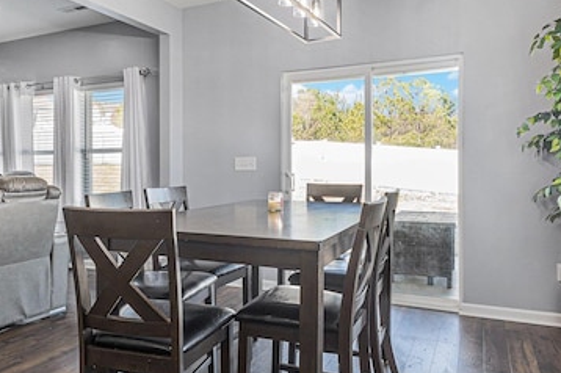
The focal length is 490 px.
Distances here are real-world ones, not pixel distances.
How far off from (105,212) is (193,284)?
95cm

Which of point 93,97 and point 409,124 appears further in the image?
point 93,97

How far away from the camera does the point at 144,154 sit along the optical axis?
16.3ft

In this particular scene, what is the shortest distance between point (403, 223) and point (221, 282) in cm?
196

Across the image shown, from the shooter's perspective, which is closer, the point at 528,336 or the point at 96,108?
the point at 528,336

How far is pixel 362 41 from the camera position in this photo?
416 centimetres

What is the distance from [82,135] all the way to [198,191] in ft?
5.49

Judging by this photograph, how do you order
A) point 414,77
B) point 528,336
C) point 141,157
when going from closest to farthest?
point 528,336
point 414,77
point 141,157

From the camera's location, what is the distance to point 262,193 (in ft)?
15.2

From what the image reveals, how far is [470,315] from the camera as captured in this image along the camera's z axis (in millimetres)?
3857

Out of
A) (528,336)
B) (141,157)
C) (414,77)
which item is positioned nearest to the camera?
(528,336)

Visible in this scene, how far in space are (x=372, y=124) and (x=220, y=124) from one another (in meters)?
1.46

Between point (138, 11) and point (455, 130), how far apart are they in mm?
2907

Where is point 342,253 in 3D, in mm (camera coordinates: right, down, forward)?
(244, 267, 2017)

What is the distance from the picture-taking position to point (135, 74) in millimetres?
4931

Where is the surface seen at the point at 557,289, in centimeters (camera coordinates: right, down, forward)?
(193, 72, 365)

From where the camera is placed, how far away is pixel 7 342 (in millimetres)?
3063

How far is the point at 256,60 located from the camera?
179 inches

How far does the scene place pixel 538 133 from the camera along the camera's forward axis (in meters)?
3.62

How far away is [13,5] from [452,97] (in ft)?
13.6

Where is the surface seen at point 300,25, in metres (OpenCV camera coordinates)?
(0.18, -1.54, 4.67)

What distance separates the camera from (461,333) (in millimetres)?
3465
